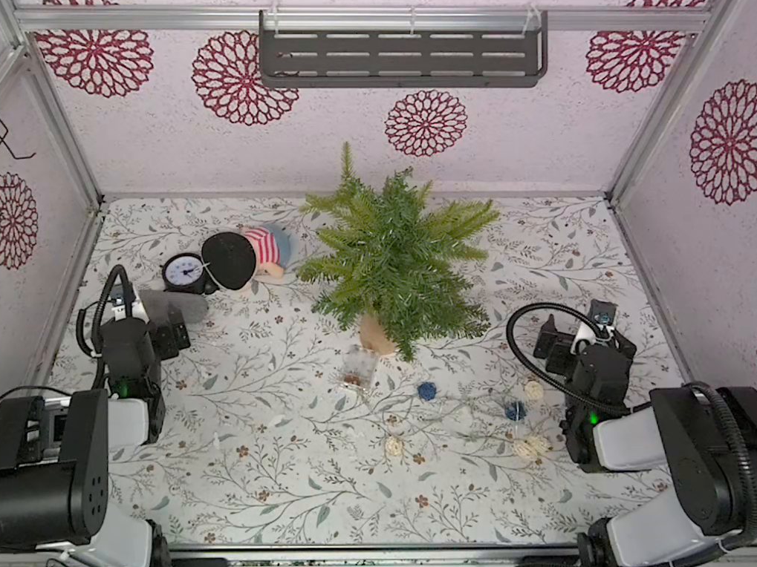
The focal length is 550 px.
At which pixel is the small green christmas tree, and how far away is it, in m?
(397, 259), 0.758 m
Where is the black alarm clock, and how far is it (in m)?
(181, 271), 1.077 m
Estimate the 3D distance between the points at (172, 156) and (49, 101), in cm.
25.3
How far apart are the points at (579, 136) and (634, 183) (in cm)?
18.4
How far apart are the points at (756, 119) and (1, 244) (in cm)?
126.2
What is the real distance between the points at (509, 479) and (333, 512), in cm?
27.5
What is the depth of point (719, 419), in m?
0.54
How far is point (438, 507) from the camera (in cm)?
82.4
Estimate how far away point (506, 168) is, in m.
1.24
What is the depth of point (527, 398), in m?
0.93
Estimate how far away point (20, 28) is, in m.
0.94
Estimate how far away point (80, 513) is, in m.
0.45
